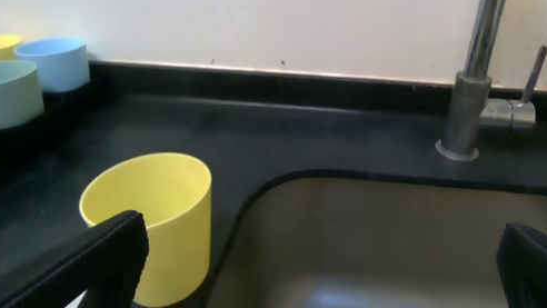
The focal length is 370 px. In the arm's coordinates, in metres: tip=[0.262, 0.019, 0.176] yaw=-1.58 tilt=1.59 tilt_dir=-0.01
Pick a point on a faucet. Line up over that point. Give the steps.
Faucet: pixel (484, 41)
Spot straight below the gripper: below the image
Gap right in the image ≈ 0.153 m
Gap up in the image ≈ 0.283 m
Image right, in the arm's axes = (cos(yaw), sin(yaw)) = (cos(-1.58), sin(-1.58)) = (-0.009, -1.000)
Image up, in the arm's axes = (-sin(yaw), cos(yaw)) = (1.000, -0.009)
Move = gap right × image right + gap up × image up = 0.153 × (-0.009, -1.000) + 0.283 × (1.000, -0.009) = (0.282, -0.156) m
New position = tip + move = (0.262, 0.019) + (0.282, -0.156) = (0.544, -0.137) m
Length of the move = √(0.282² + (-0.156)²) = 0.322 m
Lined up to begin with (within 0.02 m)? 0.322 ≥ 0.02, so no
